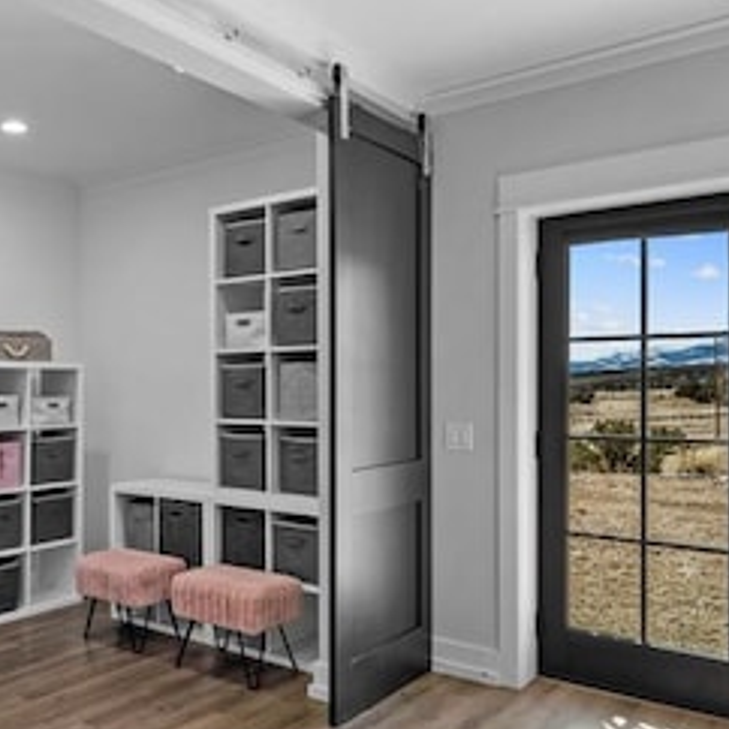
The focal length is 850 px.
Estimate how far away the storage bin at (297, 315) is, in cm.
412.1
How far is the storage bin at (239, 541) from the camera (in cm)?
425.8
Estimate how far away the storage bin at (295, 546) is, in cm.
405.5
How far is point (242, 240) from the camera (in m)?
4.352
